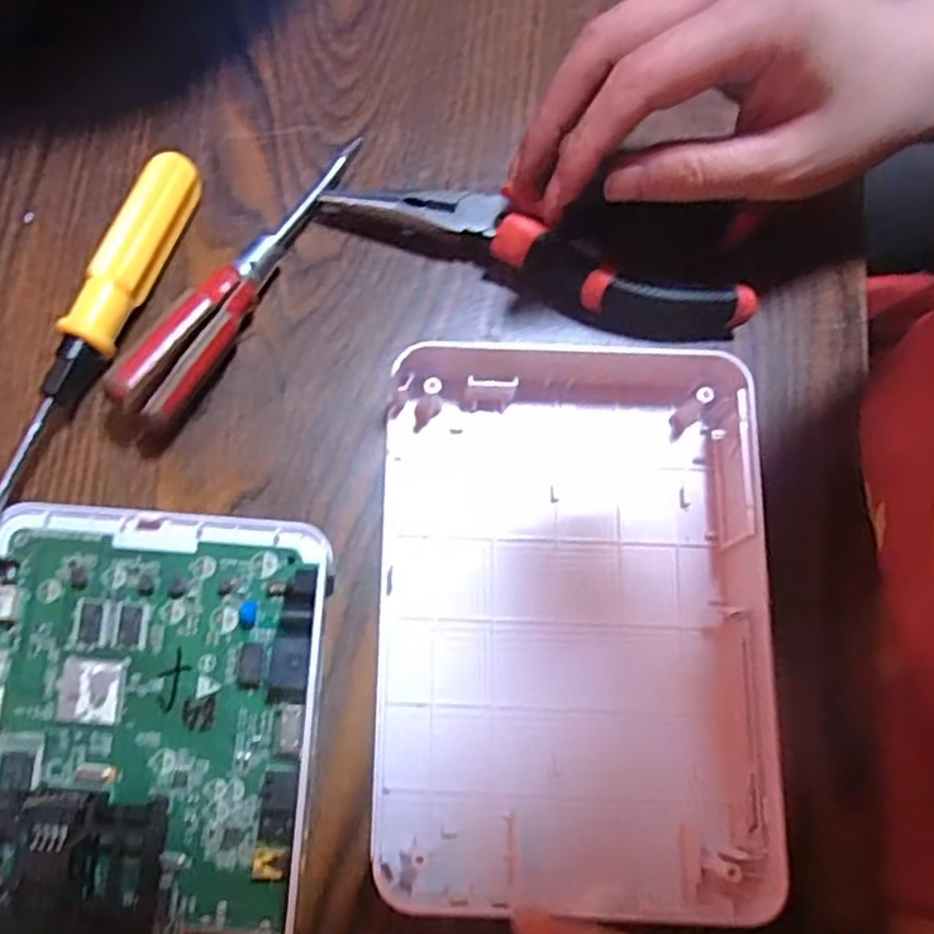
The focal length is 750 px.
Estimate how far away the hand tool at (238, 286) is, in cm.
27.3
